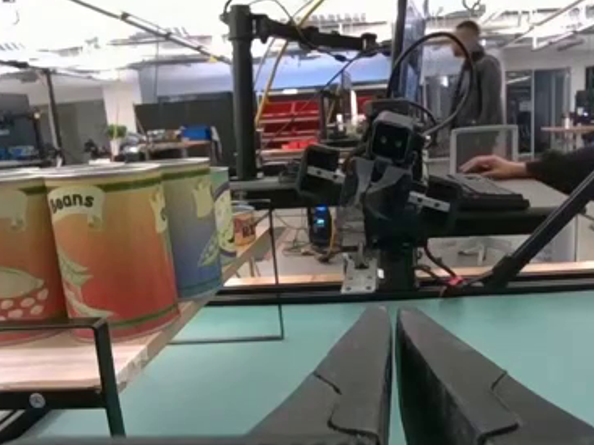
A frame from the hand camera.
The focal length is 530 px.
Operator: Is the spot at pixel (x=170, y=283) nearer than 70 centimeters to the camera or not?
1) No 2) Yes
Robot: 2
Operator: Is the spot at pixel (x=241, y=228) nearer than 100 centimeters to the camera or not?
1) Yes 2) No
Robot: 1
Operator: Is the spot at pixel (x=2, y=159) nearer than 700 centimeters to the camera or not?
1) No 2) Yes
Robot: 2
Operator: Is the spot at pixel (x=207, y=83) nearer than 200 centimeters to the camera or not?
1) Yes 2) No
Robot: 2
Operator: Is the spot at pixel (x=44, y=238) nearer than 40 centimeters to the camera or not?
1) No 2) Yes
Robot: 2
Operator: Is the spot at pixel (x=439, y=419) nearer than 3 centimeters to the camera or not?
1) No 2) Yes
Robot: 1
